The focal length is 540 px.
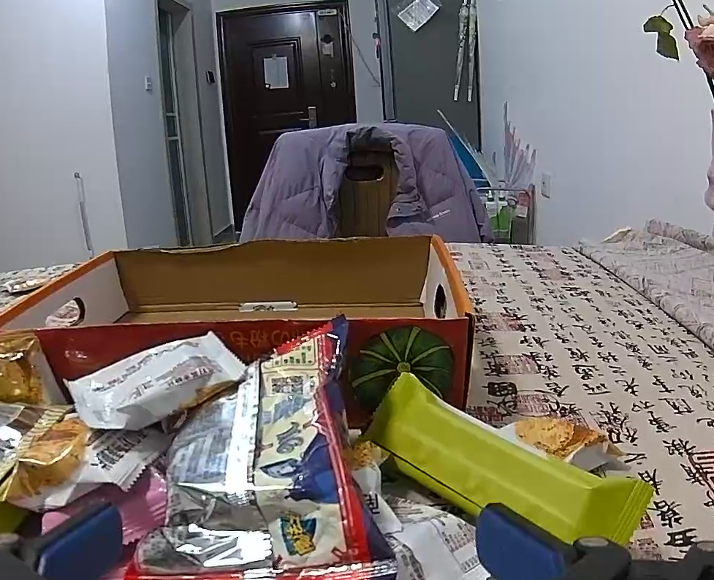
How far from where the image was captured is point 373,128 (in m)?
1.272

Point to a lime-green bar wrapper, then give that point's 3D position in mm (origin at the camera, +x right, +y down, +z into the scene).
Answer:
[498,473], at (61, 75, 216)

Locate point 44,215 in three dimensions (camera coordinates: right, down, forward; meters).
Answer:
(-1.743, -0.484, 2.717)

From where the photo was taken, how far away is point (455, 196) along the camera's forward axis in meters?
1.307

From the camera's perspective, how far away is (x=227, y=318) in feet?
1.673

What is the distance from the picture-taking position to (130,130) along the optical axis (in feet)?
9.358

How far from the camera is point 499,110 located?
258.0 centimetres

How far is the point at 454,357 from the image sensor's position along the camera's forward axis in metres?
0.296

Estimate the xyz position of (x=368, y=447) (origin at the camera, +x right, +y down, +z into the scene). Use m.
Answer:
(0.006, 0.068, 0.231)

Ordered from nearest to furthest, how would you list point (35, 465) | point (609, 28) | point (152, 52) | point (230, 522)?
point (230, 522) < point (35, 465) < point (609, 28) < point (152, 52)

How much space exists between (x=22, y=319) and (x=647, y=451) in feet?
1.446

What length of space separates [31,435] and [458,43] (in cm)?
317.1

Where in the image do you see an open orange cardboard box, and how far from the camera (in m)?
[271,283], 0.521 m

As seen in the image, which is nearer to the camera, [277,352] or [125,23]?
[277,352]

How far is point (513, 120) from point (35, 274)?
2.127 m

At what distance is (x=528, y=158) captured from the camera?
213.7 centimetres

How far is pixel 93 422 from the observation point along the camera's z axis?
0.213 metres

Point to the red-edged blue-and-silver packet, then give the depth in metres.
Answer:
(286, 495), 0.168 metres

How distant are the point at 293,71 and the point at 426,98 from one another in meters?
1.982

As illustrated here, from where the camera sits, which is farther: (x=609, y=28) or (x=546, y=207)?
(x=546, y=207)
